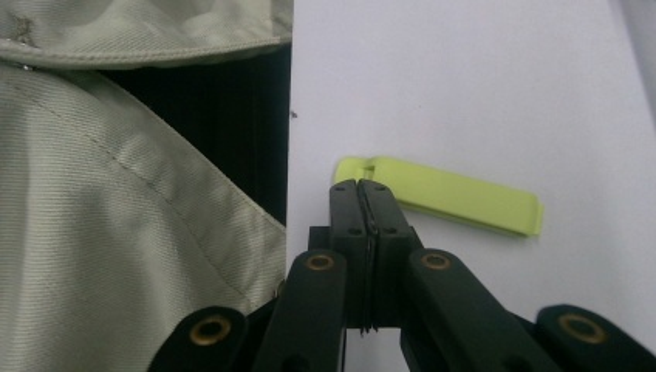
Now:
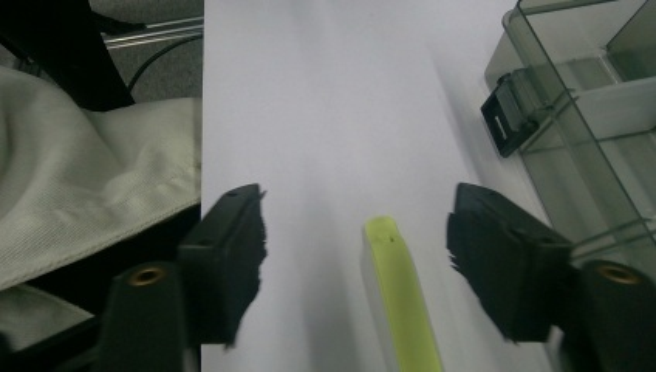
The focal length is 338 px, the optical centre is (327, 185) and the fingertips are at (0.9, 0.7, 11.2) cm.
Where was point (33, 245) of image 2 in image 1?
[126, 43]
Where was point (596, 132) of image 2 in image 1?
out of view
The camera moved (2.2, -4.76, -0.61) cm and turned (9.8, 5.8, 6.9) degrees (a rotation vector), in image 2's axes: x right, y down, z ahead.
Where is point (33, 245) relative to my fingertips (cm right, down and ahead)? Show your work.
In image 1: (126, 43)
Lens distortion: small
Corrected for the turn = (126, 43) rotated by (-9.8, -5.8, -6.9) degrees = (76, 127)
Disparity in y = 127 - 245 = -118 px
Pixels from centre = 127 - 185 = -58 px
Depth = (focal length · move down - pixels from centre · move ahead) / disparity = (338 · (-4.76) - (-58) · (-0.61)) / (-118) = (-1608.88 - 35.38) / (-118) = -1644.26 / (-118) = 13.9 cm
Right of the camera = (x - centre x) · depth / focal length = (33 - 327) · 13.9 / 338 = -12.1 cm
Down from the camera = (y - centre y) · depth / focal length = (245 - 185) · 13.9 / 338 = 2.5 cm
Offset = (right, down, depth) - fingertips = (-12.1, 2.5, 13.9) - (0.9, 0.7, 11.2) = (-13.0, 1.8, 2.7) cm
Would the fingertips close on that exact spot? no
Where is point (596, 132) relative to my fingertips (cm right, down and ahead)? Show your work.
In image 1: out of view, so can't triangulate
Depth ≈ 14.6 cm
Right of the camera ≈ 11.8 cm
Down from the camera ≈ -2.3 cm
Offset = (right, down, depth) - fingertips = (11.8, -2.3, 14.6) - (0.9, 0.7, 11.2) = (10.9, -3.0, 3.4) cm
Would the fingertips close on that exact spot? no
